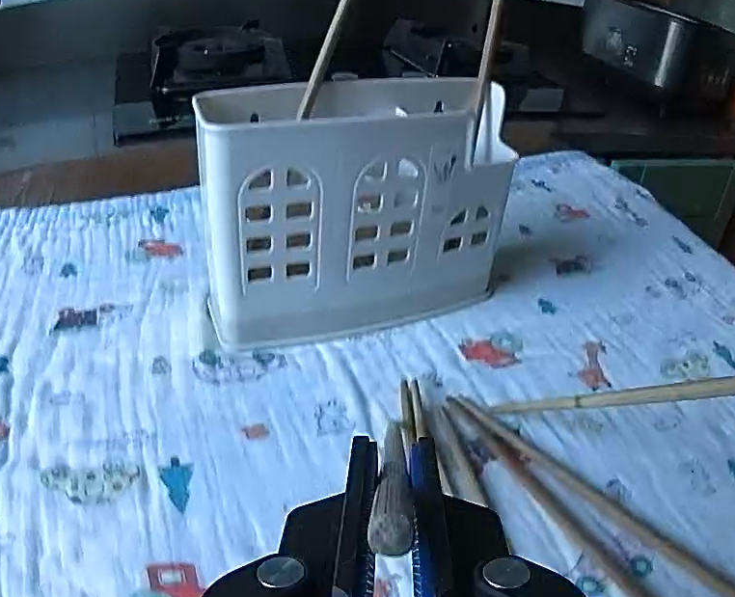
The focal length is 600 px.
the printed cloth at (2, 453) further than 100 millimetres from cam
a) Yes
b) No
a
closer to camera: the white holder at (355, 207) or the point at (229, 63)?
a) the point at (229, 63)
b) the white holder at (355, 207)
b
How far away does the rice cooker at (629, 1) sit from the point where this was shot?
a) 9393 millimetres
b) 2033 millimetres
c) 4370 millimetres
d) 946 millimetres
d
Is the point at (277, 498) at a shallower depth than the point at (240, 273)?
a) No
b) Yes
b
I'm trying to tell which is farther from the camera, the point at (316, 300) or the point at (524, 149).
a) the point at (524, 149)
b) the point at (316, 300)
a
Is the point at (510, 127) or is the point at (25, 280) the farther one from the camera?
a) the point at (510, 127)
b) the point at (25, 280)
a
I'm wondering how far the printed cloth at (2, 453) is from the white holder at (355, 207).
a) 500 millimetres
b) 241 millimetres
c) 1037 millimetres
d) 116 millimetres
b
